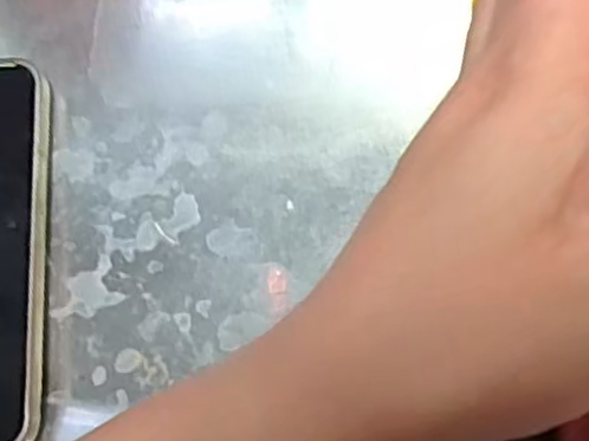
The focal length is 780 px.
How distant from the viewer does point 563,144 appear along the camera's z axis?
154 millimetres

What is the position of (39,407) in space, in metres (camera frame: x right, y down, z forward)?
(-0.097, 0.071, 0.288)

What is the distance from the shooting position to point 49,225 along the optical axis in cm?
31.4

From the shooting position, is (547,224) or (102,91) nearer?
(547,224)

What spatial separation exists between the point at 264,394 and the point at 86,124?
0.199m

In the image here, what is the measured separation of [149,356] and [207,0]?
0.484 ft

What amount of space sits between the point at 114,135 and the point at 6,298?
7.9 cm

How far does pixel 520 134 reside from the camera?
15.7 cm

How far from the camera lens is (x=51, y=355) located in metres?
0.303

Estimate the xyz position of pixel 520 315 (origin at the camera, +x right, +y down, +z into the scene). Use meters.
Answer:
(0.042, 0.018, 0.142)

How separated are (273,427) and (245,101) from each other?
0.605 ft

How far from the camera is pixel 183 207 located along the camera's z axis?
12.25 inches

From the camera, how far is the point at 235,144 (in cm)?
31.5

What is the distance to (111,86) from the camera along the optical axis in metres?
0.328

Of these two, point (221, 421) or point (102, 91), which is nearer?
point (221, 421)

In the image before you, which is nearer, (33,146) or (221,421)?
(221,421)

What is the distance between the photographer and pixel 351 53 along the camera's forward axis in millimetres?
317

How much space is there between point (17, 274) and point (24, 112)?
0.066m

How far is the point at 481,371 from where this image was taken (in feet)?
0.475

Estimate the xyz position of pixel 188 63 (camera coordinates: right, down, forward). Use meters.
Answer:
(-0.043, -0.062, 0.326)

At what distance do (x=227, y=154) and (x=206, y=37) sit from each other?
0.051m
